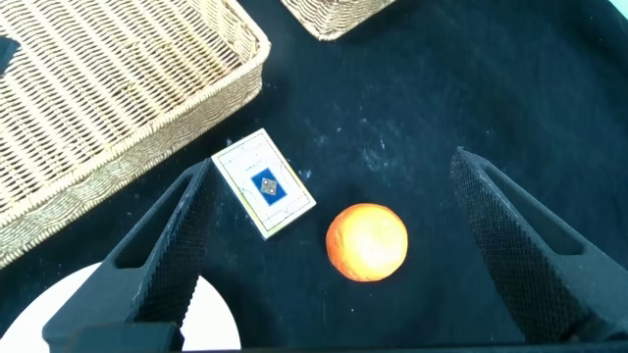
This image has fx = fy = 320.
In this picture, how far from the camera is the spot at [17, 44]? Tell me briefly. Looks like 30.5 cm.
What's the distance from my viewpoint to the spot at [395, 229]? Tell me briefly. Maybe 26.8 cm.
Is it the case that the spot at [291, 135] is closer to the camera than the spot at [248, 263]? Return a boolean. False
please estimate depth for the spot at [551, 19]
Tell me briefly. Estimated at 51.7 cm.
